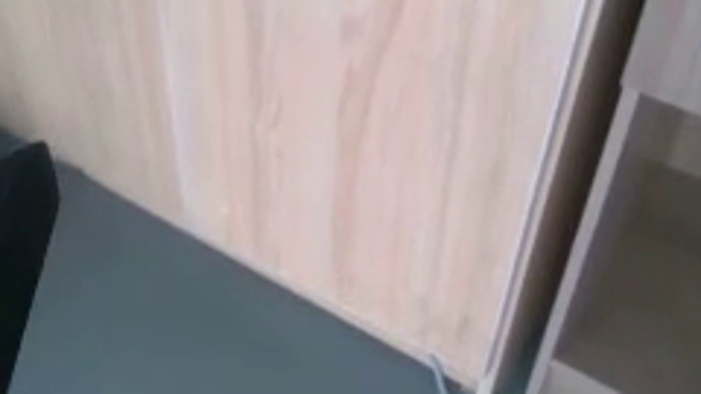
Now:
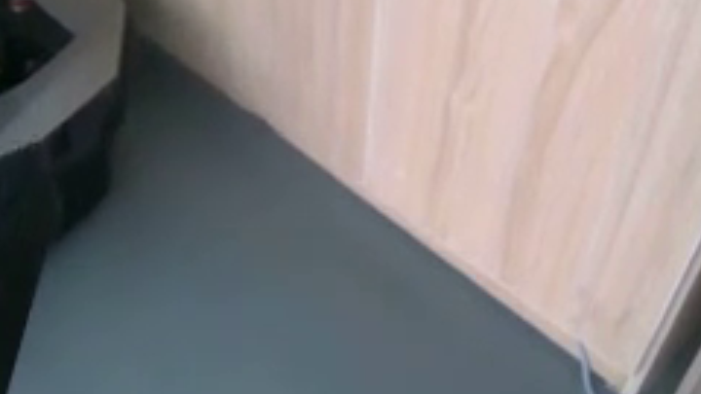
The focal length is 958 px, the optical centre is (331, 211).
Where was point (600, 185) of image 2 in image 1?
[416, 198]
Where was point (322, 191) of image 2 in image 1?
[150, 234]
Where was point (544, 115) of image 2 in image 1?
[349, 136]
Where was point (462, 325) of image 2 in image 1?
[311, 352]
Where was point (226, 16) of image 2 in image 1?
[16, 68]
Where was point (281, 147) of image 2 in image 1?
[101, 194]
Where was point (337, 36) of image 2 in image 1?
[131, 78]
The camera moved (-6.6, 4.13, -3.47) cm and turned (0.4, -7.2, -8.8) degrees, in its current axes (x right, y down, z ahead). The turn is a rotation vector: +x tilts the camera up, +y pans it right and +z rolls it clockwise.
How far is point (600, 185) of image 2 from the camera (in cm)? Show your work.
Same point in image 1: (416, 198)
Lens distortion: small
Without the rotation = (416, 198) rotated by (-0.4, 7.2, 8.8) degrees = (539, 227)
Shift in x = 539 - 600 = -61 px
Pixels from centre = 539 - 331 = 208 px
Depth = (focal length * move right - pixels from centre * move ahead) / shift = (958 * (-6.6) - 208 * (-3.47)) / (-61) = (-6322.8 - (-721.76)) / (-61) = -5601.04 / (-61) = 91.8 cm
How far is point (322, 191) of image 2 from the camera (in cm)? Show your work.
Same point in image 1: (150, 234)
Lens distortion: small
Without the rotation = (150, 234) rotated by (-0.4, 7.2, 8.8) degrees = (270, 222)
Shift in x = 270 - 322 = -52 px
Pixels from centre = 270 - 331 = -61 px
Depth = (focal length * move right - pixels from centre * move ahead) / shift = (958 * (-6.6) - (-61) * (-3.47)) / (-52) = (-6322.8 - 211.67) / (-52) = -6534.47 / (-52) = 125.7 cm
